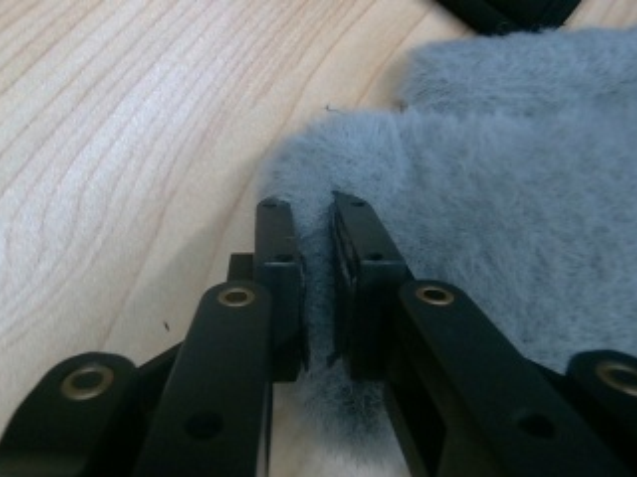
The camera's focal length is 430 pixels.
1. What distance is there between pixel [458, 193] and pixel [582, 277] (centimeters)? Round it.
Roughly 4 cm.
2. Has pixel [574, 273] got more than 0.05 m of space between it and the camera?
yes
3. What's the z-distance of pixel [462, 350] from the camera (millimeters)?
It's roughly 63 mm from the lens.
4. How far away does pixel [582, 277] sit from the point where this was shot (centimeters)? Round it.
That's 12 cm.
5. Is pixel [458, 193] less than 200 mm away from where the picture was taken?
yes
